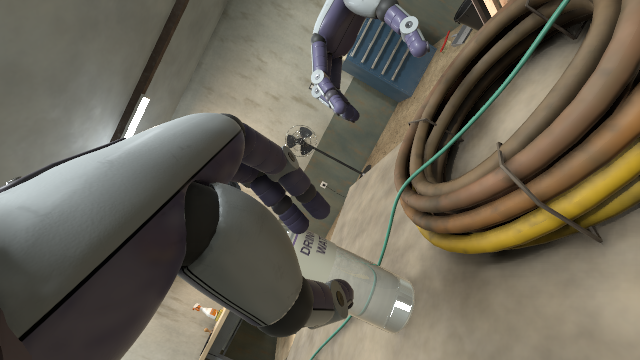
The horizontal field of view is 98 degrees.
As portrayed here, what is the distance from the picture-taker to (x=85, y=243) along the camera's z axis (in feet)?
0.16

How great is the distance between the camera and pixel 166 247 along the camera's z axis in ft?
0.21

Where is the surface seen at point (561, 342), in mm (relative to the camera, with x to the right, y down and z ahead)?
(146, 98, 169)

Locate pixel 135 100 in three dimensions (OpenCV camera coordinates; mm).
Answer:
(-1862, -802, 2825)

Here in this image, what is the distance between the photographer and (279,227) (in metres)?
0.10

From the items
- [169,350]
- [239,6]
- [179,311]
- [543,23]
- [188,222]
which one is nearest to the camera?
[188,222]

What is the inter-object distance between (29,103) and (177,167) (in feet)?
8.75

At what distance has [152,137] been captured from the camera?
83 millimetres

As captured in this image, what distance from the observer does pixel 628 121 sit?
0.15 metres

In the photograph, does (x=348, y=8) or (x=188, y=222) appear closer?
(x=188, y=222)

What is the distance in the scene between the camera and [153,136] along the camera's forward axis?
0.08 m

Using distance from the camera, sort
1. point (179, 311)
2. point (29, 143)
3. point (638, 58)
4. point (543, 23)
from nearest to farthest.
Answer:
point (638, 58) < point (543, 23) < point (29, 143) < point (179, 311)

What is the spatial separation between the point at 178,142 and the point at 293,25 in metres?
4.30

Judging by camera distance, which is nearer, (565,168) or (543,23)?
(565,168)

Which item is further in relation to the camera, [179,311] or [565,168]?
[179,311]

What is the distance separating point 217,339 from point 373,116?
3265 millimetres

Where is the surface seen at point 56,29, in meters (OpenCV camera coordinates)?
(-1.696, -0.969, 1.802)

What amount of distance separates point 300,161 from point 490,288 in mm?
3858

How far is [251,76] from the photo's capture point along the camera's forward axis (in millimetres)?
3863

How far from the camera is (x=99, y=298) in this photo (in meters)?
0.05

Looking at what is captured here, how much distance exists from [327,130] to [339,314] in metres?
3.97

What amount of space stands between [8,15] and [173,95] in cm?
209.1

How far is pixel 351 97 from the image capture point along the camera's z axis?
13.111ft
